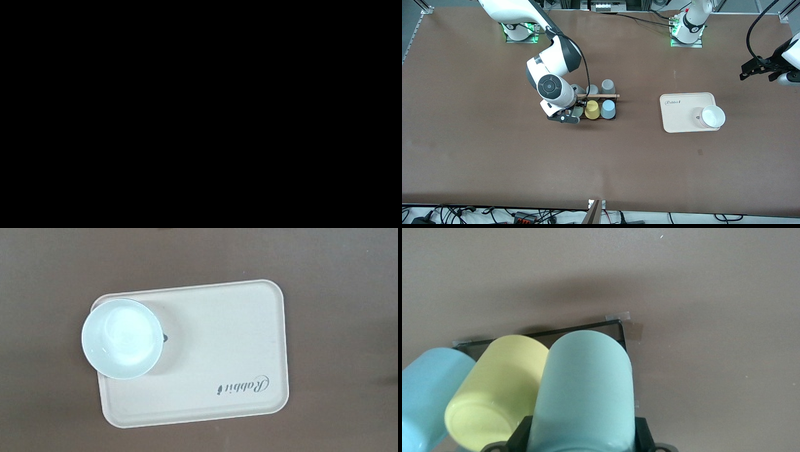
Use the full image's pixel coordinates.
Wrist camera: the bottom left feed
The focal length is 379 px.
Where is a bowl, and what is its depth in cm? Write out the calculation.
Pixel: (124, 337)
Endpoints: (82, 339), (163, 339)
Size in pixels = 163 − 82 = 81 px
Actual size ≈ 12.0 cm
Distance = focal length × actual size ÷ size in pixels = 379 × 12.0 ÷ 81 = 56.1 cm
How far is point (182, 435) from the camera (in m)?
0.63
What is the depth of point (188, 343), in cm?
61.1
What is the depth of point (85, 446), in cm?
63.2
